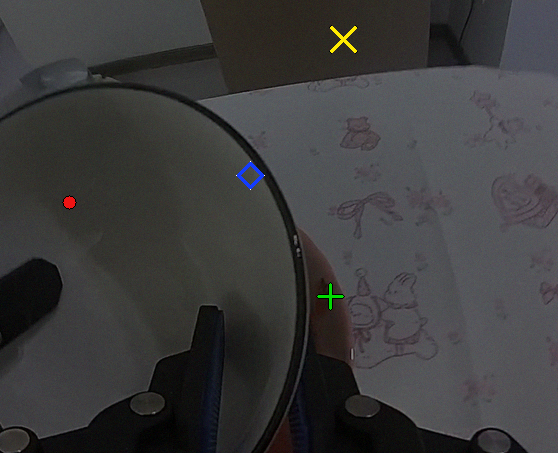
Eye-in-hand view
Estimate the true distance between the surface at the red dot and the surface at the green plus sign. 3.5 in.
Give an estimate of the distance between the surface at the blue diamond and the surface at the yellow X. 37.7 in.
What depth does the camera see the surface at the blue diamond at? 4.0 in.
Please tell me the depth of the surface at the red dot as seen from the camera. 5.2 in.
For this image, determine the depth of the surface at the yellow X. 37.3 in.
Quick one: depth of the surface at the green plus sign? 5.4 in.
